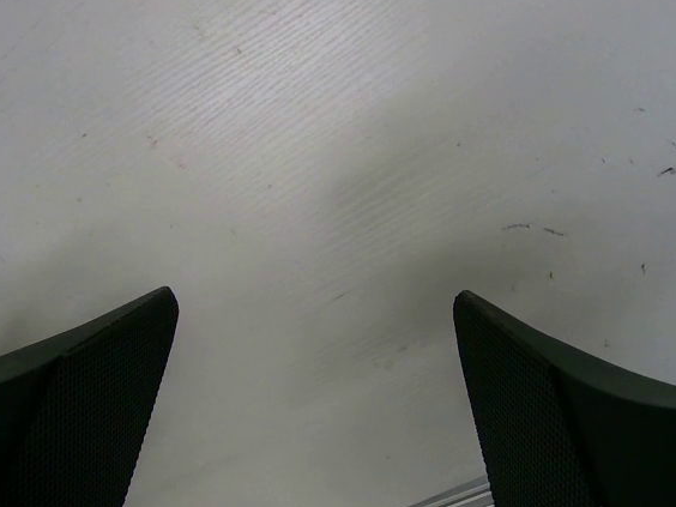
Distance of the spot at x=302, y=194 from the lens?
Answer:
0.283 m
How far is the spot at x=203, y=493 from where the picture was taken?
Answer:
0.344 m
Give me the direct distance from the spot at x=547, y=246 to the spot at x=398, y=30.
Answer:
0.149 m
